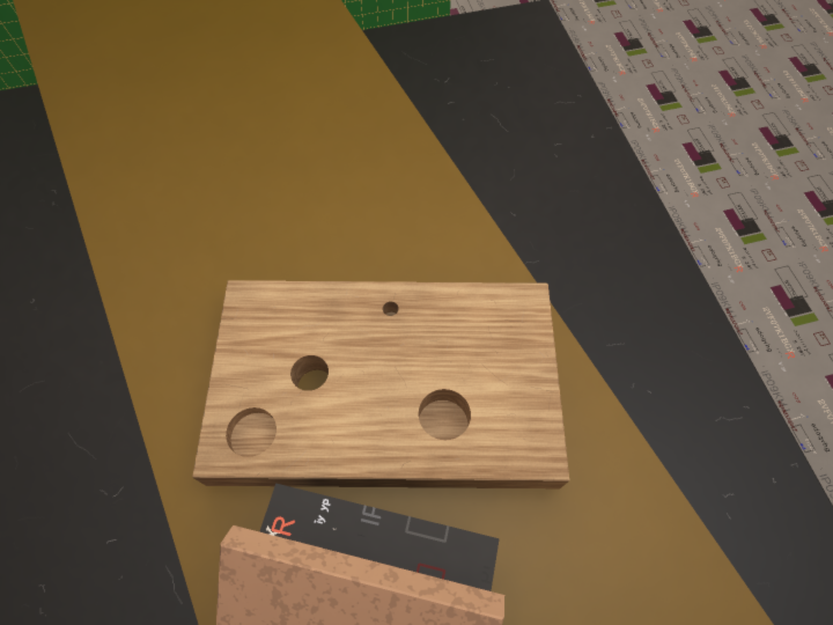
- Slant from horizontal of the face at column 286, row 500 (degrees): 0
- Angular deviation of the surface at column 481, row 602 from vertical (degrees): 47
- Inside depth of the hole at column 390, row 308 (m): 0.011
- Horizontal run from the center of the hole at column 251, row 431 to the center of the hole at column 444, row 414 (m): 0.084
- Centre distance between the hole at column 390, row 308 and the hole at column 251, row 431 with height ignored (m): 0.084
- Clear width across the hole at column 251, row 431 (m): 0.022
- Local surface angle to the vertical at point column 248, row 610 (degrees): 43
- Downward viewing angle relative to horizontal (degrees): 63
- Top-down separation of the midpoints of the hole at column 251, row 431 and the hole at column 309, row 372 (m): 0.036
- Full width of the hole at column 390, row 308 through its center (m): 0.008
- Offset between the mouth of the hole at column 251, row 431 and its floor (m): 0.008
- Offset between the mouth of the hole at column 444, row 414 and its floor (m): 0.016
